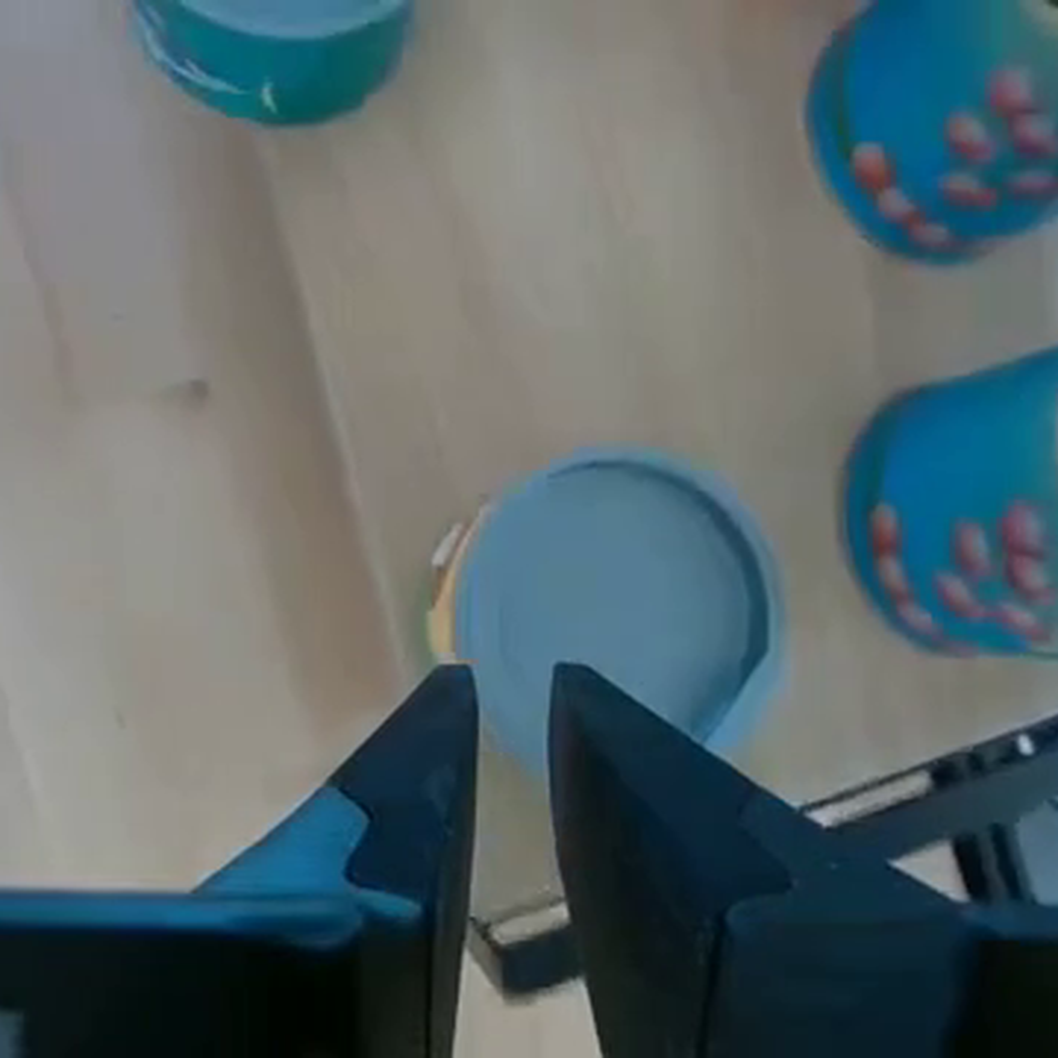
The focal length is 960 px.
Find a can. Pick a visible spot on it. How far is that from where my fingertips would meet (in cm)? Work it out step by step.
Where the fingertips would meet: pixel (505, 705), depth ≈ 11.0 cm
Can: pixel (280, 60), depth ≈ 18.3 cm
Forward = object depth − fingertip depth = 18.3 − 11.0 = 7.3 cm
Right of the fingertips ≈ -3.7 cm
Down from the fingertips ≈ -11.2 cm
Total distance = √(forward² + right² + down²) = √(7.3² + (-3.7)² + (-11.2)²) = 13.9 cm
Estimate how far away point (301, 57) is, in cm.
18.3
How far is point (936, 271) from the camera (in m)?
0.23
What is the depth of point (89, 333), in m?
0.34
